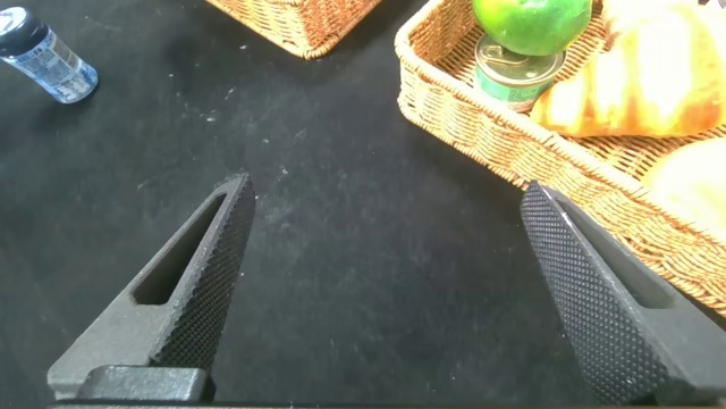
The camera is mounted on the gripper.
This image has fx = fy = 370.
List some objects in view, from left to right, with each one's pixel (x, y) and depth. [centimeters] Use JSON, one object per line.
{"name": "blue bottle", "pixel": [27, 43], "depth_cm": 32.4}
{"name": "wicker basket", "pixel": [435, 49], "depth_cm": 31.3}
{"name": "green tin can", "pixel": [515, 80], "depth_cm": 27.2}
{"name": "green fruit", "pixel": [531, 27], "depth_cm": 24.0}
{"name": "croissant", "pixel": [663, 74], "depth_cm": 22.2}

